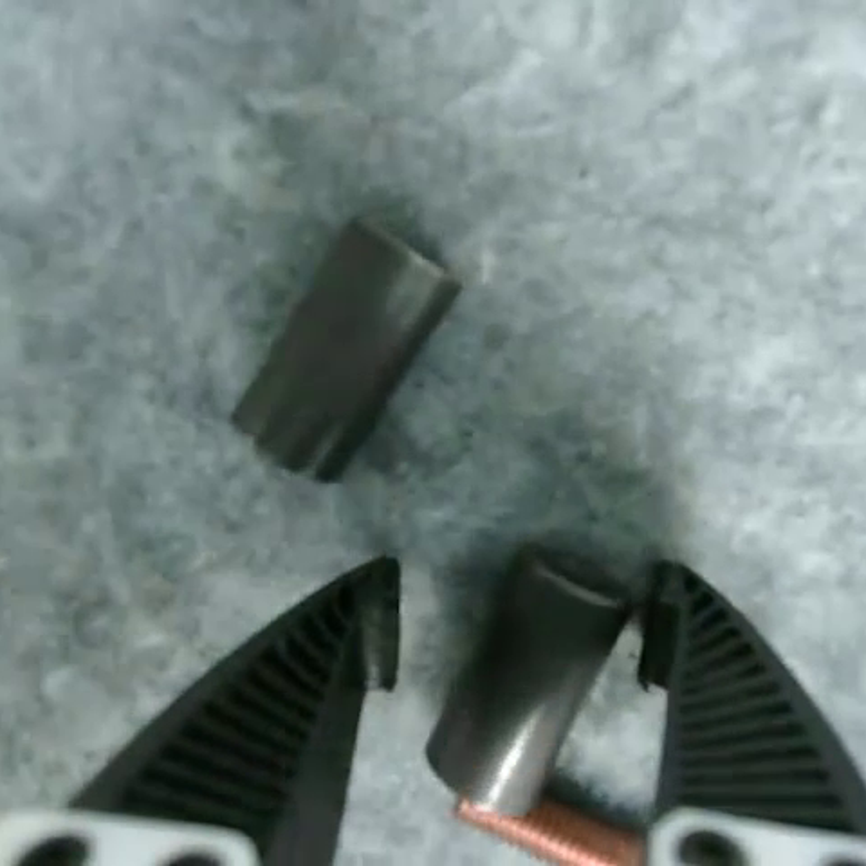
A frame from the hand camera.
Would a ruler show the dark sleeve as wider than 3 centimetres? no
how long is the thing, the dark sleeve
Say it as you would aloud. three centimetres
